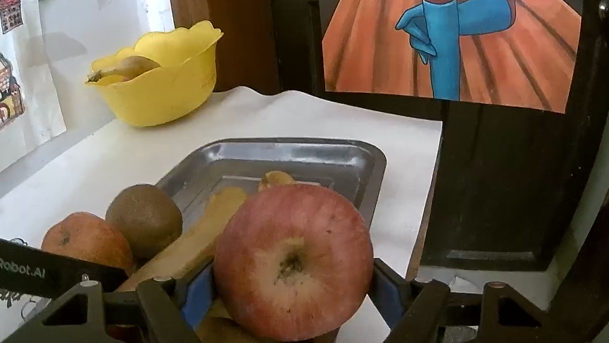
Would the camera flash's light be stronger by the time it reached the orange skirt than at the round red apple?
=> no
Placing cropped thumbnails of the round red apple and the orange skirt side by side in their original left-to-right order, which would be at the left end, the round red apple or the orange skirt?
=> the round red apple
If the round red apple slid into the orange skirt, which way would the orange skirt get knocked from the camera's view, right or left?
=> right
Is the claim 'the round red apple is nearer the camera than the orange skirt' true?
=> yes
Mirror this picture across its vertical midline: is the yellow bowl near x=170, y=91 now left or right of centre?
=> right
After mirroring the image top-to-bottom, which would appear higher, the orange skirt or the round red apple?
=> the round red apple
